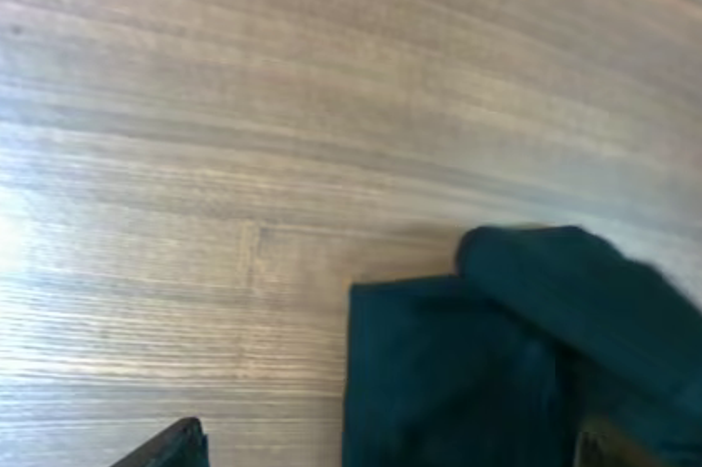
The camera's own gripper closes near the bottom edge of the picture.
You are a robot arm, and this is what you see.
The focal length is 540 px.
fingertip-to-black cloth located at column 556, row 317 distance (mm): 256
